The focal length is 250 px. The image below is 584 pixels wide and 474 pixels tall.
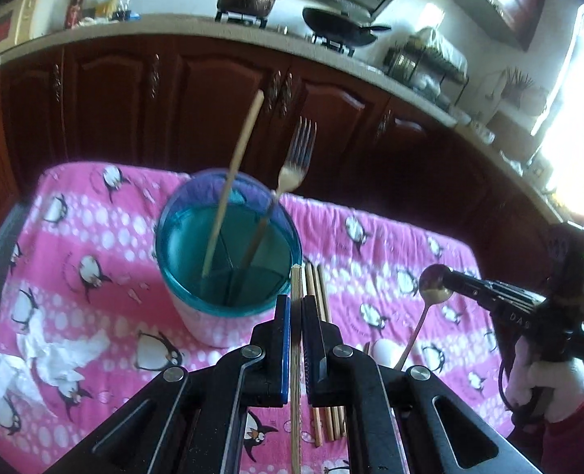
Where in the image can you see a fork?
(293, 161)

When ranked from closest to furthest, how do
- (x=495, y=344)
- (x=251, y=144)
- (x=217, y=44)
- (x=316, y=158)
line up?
(x=495, y=344) < (x=217, y=44) < (x=251, y=144) < (x=316, y=158)

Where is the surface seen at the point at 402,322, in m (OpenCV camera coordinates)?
(0.170, 0.130, 0.343)

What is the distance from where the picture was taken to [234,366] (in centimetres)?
7.0

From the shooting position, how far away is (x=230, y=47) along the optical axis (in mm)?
582

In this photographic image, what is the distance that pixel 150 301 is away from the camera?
24.6cm

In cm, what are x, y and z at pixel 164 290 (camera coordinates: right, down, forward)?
(-14.9, 6.2, 26.2)

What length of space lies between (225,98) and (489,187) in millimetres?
1021

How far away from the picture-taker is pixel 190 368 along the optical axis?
0.698 ft

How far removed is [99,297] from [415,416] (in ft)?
1.002

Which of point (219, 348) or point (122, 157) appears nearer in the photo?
point (219, 348)

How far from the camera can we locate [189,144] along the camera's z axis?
2.633 ft

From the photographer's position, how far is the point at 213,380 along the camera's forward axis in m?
0.063

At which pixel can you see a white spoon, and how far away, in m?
(384, 352), 0.293 m

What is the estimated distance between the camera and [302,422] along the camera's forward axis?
207mm

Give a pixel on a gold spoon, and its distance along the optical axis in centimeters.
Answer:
[433,287], 22.3 centimeters

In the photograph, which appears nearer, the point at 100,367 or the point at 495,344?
the point at 100,367

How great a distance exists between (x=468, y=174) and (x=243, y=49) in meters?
0.969

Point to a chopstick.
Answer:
[296, 385]

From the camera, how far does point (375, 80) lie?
724 millimetres

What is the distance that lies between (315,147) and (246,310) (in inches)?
33.61
